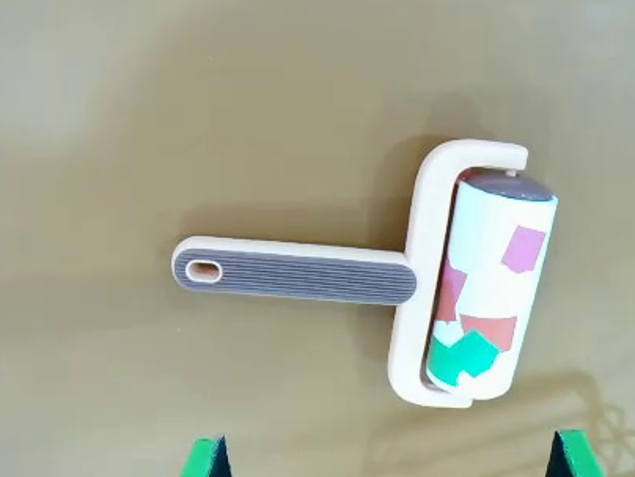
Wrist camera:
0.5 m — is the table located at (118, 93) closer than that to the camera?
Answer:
Yes
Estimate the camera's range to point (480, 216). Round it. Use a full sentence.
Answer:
Seen from the camera, point (480, 216) lies at a depth of 0.24 m.
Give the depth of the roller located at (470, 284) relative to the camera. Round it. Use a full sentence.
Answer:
The roller located at (470, 284) sits 0.25 m from the camera.
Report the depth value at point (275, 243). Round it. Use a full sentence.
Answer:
Seen from the camera, point (275, 243) lies at a depth of 0.26 m.
